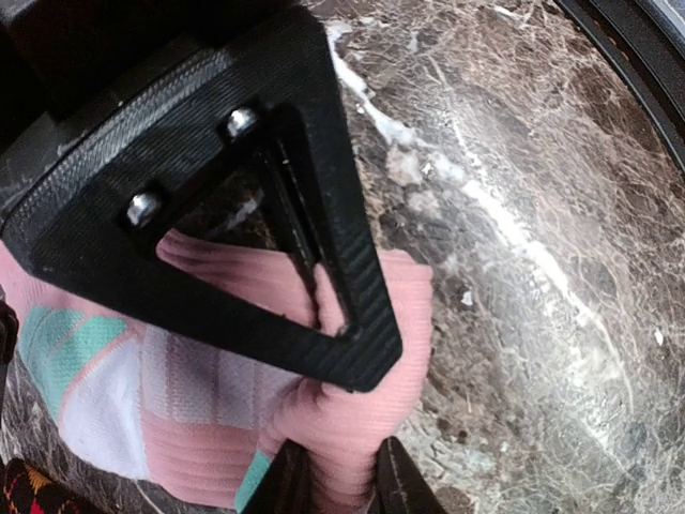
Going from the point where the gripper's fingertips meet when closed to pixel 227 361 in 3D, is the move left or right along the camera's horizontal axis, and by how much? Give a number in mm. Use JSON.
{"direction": "left", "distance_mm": 34}

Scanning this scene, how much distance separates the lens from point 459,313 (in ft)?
0.335

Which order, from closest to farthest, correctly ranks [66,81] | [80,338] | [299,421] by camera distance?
1. [66,81]
2. [299,421]
3. [80,338]

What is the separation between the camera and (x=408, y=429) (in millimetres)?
100

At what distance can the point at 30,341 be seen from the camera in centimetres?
10.5

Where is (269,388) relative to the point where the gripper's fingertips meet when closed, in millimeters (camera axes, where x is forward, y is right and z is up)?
(5, -20, 18)

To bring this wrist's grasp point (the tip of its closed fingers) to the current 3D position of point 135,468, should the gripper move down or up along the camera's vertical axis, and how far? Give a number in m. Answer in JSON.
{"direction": "down", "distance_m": 0.020}

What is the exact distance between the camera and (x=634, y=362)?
0.087m

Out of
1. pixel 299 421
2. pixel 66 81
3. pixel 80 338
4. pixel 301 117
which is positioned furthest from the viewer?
pixel 80 338

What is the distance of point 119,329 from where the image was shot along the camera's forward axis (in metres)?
0.108

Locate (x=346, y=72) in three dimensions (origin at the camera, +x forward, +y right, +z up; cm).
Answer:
(12.2, 0.5, 6.8)

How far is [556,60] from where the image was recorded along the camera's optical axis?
10.6cm

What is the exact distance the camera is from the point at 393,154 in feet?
0.372

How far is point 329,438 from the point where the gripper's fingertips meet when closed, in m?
0.015

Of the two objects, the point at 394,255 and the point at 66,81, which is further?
the point at 394,255

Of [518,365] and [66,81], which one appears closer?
[66,81]

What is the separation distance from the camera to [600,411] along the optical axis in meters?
0.087

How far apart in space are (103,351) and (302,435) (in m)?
0.074

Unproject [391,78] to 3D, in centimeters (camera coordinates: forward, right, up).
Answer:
(11.8, 2.0, 6.3)

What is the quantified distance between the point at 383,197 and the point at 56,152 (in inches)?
3.56

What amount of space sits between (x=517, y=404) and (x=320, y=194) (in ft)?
0.274

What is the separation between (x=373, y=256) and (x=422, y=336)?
29mm

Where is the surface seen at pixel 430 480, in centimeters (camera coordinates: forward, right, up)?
(9.6, 3.0, -6.8)

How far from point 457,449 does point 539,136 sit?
0.336ft

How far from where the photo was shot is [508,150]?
106mm

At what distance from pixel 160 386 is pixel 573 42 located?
7.56 inches

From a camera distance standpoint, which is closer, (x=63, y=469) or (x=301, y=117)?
(x=301, y=117)
